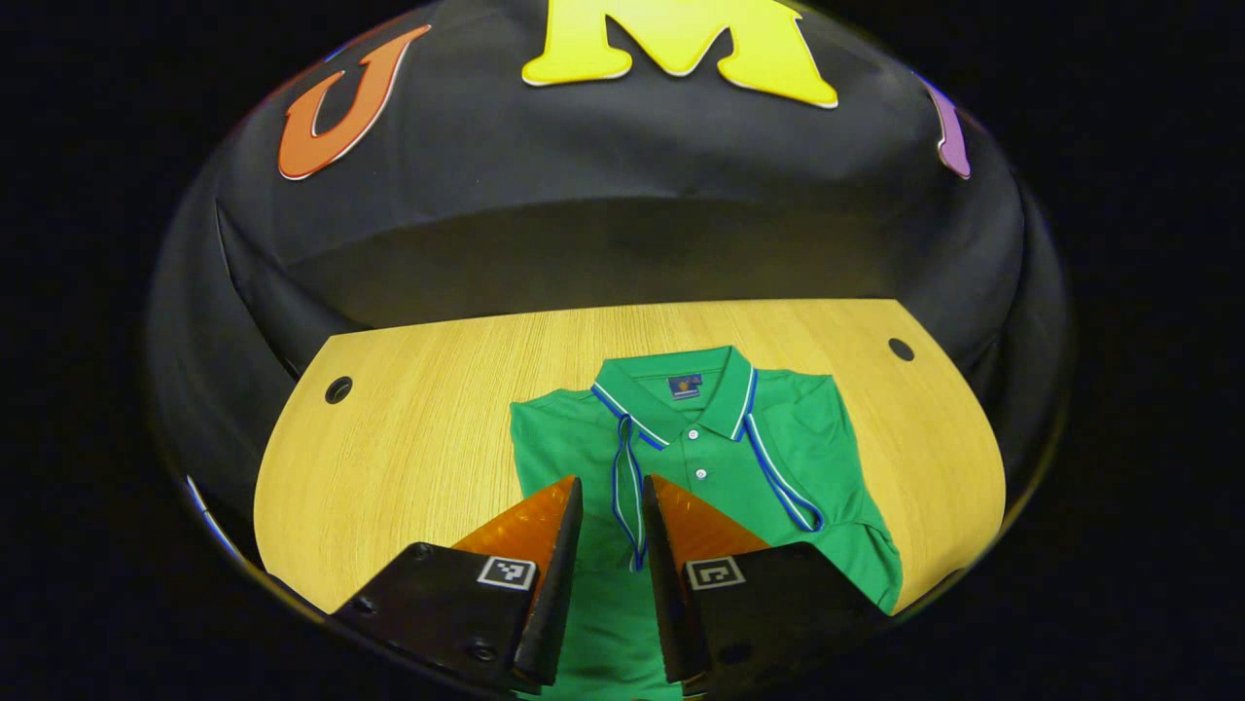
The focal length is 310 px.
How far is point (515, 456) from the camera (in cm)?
24.7
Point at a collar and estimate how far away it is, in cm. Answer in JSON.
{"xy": [620, 392], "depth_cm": 29.6}
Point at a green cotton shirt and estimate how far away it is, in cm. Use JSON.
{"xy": [689, 417], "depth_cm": 27.3}
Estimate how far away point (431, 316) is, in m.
0.400
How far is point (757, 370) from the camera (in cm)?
31.1
